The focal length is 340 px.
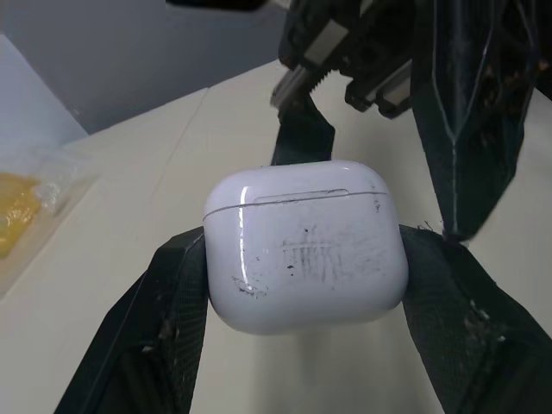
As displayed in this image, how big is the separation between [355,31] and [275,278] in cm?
8.1

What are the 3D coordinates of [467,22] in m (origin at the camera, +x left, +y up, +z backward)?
(-0.040, 0.038, -0.068)

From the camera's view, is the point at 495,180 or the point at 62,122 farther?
the point at 62,122

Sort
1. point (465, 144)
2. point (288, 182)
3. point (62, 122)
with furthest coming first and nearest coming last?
point (62, 122)
point (288, 182)
point (465, 144)

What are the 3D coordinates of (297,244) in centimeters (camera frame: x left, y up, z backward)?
(-0.6, -0.9, -8.3)

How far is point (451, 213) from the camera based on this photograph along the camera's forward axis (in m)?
0.066

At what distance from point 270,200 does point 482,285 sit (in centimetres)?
5.0

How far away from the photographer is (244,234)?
0.274 ft

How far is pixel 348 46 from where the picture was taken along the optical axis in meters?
0.111

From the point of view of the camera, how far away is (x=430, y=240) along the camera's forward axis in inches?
3.10

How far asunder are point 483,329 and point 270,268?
4.5cm

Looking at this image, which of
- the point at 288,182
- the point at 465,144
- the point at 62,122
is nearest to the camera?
the point at 465,144

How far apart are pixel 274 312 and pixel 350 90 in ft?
0.355

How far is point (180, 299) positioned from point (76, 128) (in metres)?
0.928

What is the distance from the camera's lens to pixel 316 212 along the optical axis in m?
0.085

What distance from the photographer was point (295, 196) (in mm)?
87

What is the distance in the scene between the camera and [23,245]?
0.441 metres

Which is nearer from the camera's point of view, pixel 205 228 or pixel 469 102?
pixel 469 102

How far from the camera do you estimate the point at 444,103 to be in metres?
0.068

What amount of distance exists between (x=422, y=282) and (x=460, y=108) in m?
0.039

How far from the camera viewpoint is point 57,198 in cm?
50.5

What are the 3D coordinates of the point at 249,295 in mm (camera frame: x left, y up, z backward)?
(6, -21, -80)

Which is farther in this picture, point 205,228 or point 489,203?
point 205,228
